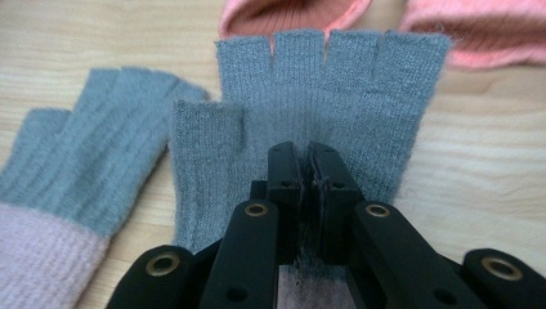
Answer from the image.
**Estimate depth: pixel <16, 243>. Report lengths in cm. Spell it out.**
thirteen centimetres

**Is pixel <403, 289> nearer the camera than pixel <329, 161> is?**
yep

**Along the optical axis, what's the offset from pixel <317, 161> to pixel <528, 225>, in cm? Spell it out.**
four centimetres

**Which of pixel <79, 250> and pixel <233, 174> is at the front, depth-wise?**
pixel <233, 174>

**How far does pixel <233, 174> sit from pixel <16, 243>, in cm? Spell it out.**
twelve centimetres

